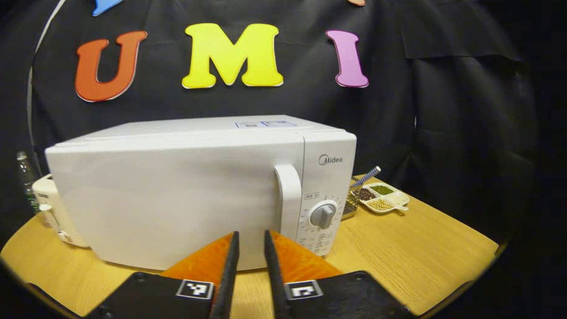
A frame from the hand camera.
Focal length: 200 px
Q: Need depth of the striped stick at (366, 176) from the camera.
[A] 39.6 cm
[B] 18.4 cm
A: A
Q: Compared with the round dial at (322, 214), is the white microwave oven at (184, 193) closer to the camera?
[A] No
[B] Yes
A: B
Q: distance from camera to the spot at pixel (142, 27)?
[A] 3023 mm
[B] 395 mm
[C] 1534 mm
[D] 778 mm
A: B
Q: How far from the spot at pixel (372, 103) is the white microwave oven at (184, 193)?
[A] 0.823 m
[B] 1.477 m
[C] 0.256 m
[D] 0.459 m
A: A
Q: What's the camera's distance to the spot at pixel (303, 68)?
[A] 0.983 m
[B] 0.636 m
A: B
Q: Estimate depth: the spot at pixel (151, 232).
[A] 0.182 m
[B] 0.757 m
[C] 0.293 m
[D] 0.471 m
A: A
